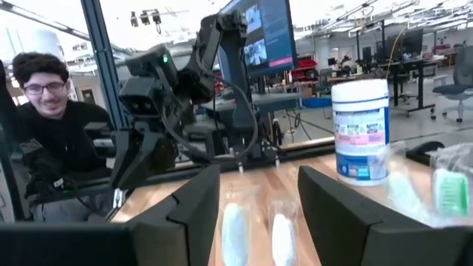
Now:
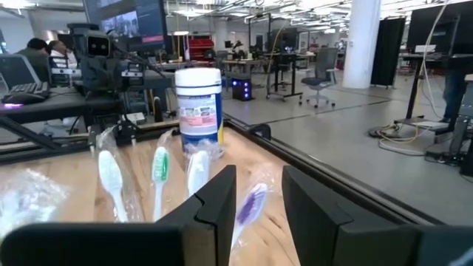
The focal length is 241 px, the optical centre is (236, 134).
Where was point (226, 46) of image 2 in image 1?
[330, 63]
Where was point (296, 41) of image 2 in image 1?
[419, 45]
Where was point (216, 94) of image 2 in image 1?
[385, 108]
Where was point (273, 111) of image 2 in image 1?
[394, 129]
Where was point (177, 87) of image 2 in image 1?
[334, 104]
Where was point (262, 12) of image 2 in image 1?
[371, 21]
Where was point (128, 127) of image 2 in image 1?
[267, 148]
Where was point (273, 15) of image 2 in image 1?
[385, 22]
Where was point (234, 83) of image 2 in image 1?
hidden
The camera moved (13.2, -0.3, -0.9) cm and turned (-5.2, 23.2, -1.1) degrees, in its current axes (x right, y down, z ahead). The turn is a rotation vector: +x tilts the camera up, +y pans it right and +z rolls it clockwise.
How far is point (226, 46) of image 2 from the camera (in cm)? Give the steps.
In image 1: (330, 63)
Lens distortion: small
Without the rotation = (330, 63) rotated by (5.2, -23.2, 1.1) degrees = (231, 45)
Disparity in x = 231 - 226 = 5 px, too small to triangulate
Depth by eye ~ 562.4 cm
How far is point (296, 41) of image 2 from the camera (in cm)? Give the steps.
In image 1: (419, 45)
Lens distortion: small
Without the rotation = (419, 45) rotated by (5.2, -23.2, 1.1) degrees = (301, 40)
Disparity in x = 301 - 296 = 5 px, too small to triangulate
Depth by eye ~ 514.5 cm
